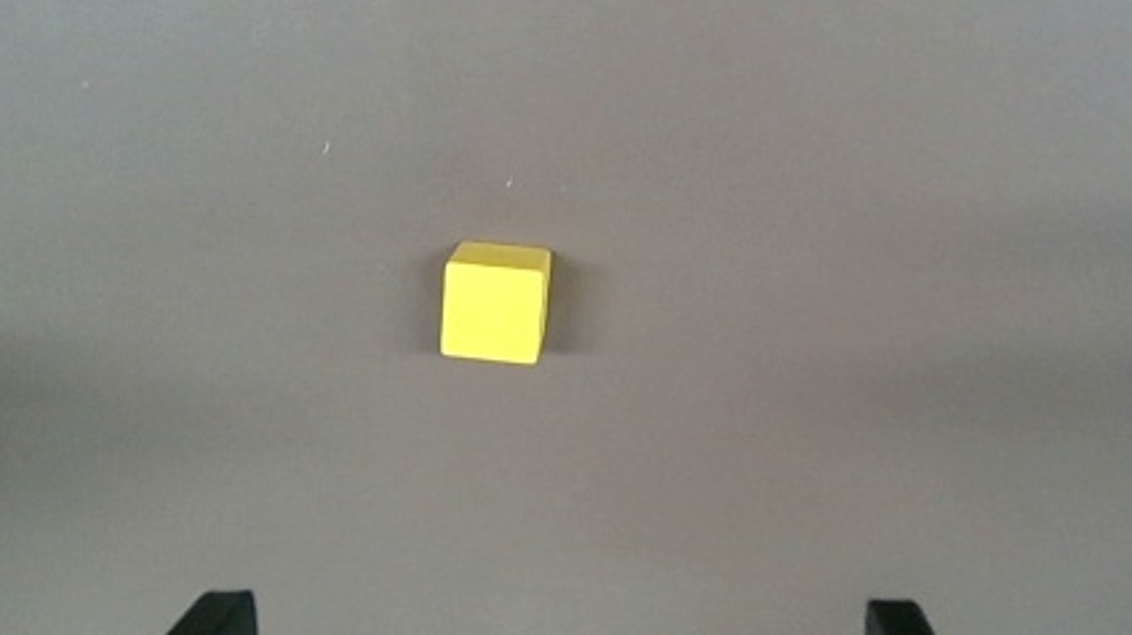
* **estimated depth of the yellow block located at (492,284):** 0.521m.
* **required jaw opening for the yellow block located at (492,284):** 0.051m.
